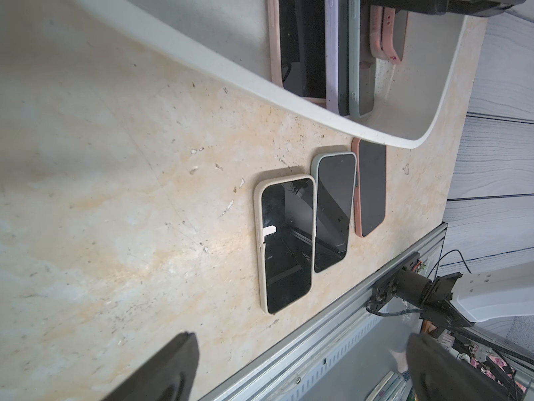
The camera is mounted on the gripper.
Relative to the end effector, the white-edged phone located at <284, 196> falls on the left.
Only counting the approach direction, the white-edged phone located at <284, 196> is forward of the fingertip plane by 0.149 meters.
